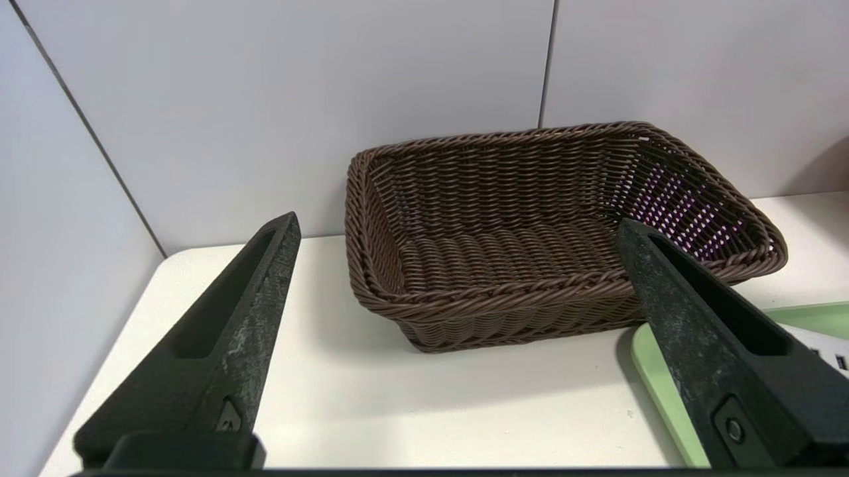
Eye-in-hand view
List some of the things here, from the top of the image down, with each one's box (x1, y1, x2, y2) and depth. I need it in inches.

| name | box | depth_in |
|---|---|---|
| white object | [20, 0, 553, 254] | 14.9 |
| white object | [544, 0, 849, 197] | 15.8 |
| white object | [0, 1, 162, 477] | 13.8 |
| brown wicker basket | [346, 122, 787, 352] | 17.1 |
| white object | [41, 193, 849, 477] | 13.0 |
| green plastic tray | [632, 302, 849, 467] | 13.7 |

